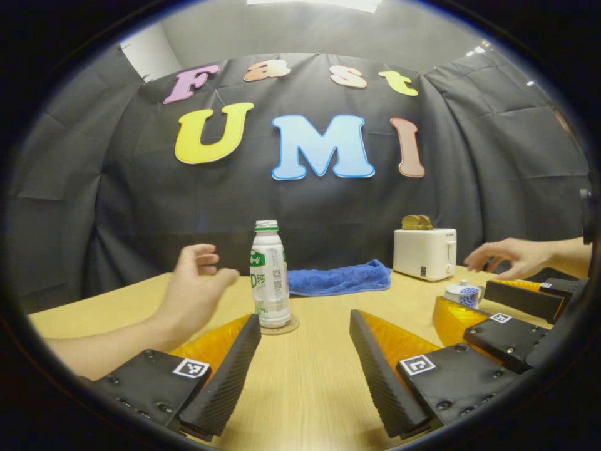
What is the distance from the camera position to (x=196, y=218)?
0.698m

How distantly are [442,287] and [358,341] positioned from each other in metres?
0.480

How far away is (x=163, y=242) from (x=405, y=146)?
112.0 cm

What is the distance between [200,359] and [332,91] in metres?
1.017

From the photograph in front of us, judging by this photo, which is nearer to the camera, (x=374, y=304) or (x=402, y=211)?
(x=374, y=304)

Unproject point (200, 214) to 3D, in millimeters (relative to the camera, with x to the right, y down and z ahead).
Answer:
(-381, -49, 698)

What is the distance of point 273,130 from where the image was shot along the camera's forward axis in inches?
27.65

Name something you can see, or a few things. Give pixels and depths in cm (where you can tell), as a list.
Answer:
- table (304, 376): 18.2 cm
- ceiling lamp (313, 4)

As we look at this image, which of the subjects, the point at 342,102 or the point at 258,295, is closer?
the point at 258,295

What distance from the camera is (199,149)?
2.324 feet

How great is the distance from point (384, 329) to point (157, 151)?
107.9 centimetres

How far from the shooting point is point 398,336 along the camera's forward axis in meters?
0.092

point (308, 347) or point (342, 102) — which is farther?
point (342, 102)

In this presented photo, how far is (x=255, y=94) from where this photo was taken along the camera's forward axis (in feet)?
2.361

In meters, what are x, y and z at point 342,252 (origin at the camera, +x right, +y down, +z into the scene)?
(0.149, 0.106, 0.688)

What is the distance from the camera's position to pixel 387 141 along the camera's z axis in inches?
27.18

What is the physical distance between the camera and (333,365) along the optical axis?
20.1cm

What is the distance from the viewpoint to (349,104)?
70.0cm
